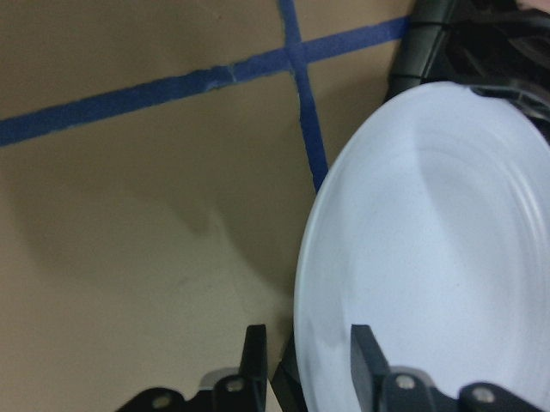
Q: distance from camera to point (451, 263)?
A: About 210 mm.
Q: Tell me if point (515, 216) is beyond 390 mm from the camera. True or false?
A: False.
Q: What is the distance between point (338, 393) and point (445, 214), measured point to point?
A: About 105 mm.
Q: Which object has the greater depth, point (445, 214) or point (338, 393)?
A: Point (445, 214).
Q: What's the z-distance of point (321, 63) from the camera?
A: About 188 mm.
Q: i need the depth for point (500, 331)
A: About 224 mm.
